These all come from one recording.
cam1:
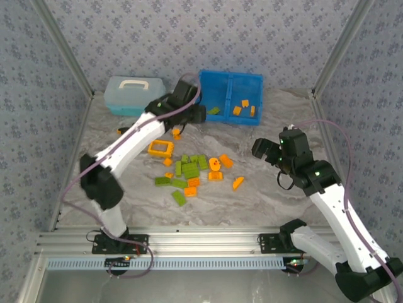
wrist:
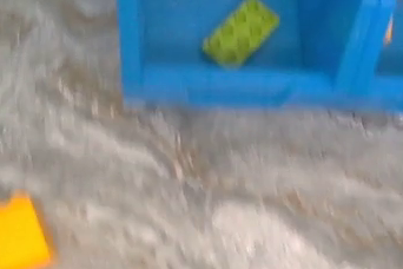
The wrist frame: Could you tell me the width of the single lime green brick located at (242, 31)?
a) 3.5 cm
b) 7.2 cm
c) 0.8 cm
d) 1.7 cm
a
